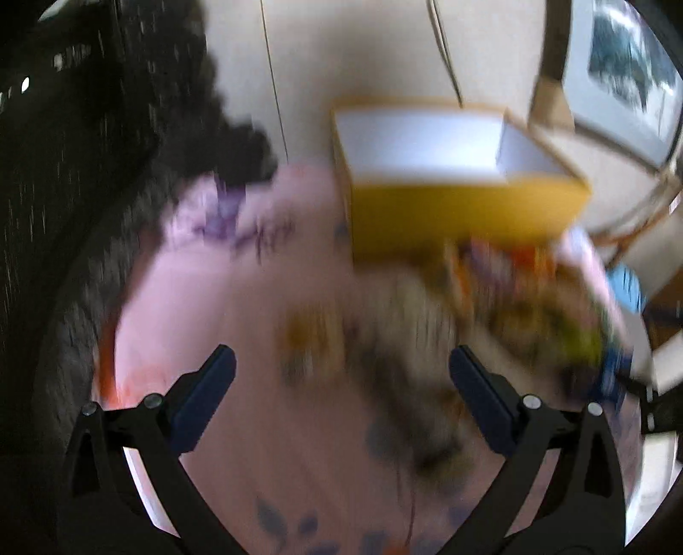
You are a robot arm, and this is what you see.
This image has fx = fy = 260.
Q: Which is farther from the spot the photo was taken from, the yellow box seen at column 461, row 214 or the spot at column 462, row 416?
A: The yellow box seen at column 461, row 214.
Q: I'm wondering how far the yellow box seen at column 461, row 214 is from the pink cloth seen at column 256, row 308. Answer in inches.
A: About 9.2 inches.
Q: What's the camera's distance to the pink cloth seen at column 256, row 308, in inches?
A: About 10.7 inches.
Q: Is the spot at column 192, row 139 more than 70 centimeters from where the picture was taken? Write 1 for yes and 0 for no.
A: 0
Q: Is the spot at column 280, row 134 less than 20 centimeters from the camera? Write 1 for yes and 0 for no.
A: 0
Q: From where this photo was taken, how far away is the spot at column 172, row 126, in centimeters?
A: About 30.0 centimeters.
